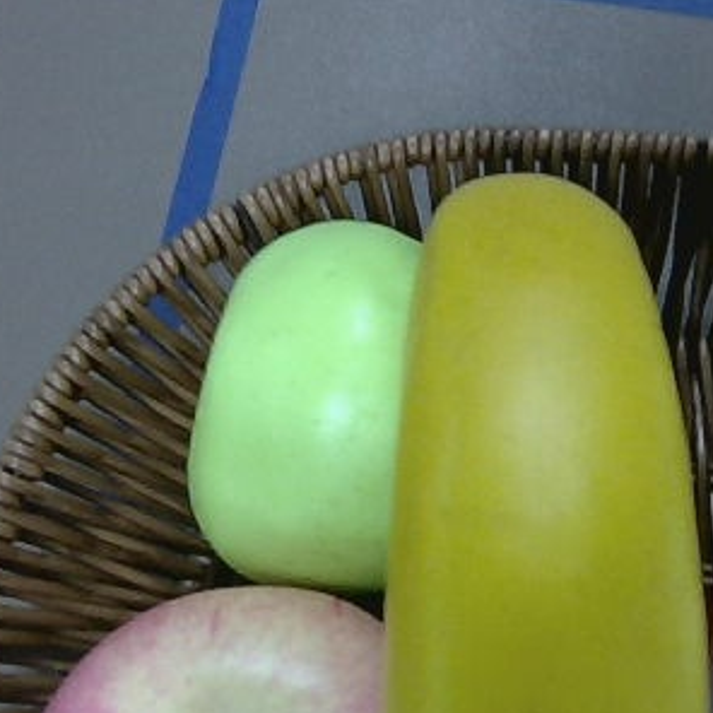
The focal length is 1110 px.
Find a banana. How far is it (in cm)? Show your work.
Pixel: (547, 706)
Edge pixels: (389, 585), (702, 585)
Span in pixels = 702 − 389 = 313 px
True span ≈ 3.9 cm
Depth = focal length × true span / span in pixels = 1110 × 3.9 / 313 = 13.8 cm
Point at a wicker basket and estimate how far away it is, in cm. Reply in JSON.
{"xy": [80, 538], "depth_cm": 24.2}
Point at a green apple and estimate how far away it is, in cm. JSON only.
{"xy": [295, 432], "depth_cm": 20.5}
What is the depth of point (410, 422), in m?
0.149
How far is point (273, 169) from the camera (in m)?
0.291
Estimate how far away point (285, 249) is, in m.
0.222
